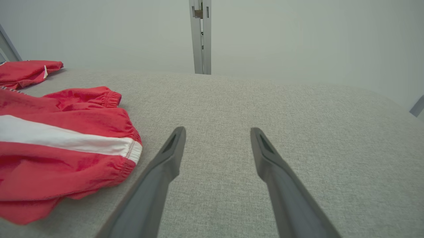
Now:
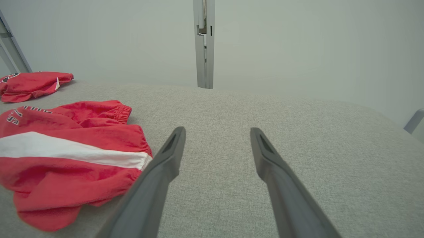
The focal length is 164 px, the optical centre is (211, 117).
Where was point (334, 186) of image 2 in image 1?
[341, 174]
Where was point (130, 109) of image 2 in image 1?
[119, 95]
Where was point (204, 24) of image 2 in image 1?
[200, 6]
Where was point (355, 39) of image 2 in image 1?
[361, 19]
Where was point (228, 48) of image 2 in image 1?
[226, 31]
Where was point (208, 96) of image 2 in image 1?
[205, 81]
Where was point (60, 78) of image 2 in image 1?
[48, 67]
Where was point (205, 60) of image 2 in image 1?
[202, 47]
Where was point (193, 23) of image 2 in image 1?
[188, 4]
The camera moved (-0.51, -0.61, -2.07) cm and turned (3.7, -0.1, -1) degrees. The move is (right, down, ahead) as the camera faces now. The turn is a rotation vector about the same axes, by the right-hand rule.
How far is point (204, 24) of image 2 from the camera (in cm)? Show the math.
In image 1: (200, 6)
Lens distortion: small
Without the rotation = (200, 6) rotated by (-3.7, 0.1, 1) degrees = (202, 21)
Disparity in y = 21 - 24 = -3 px, too small to triangulate
Depth by eye ≈ 63.9 cm
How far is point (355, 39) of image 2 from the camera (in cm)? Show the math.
In image 1: (361, 19)
Lens distortion: too large to triangulate
Depth by eye ≈ 58.2 cm
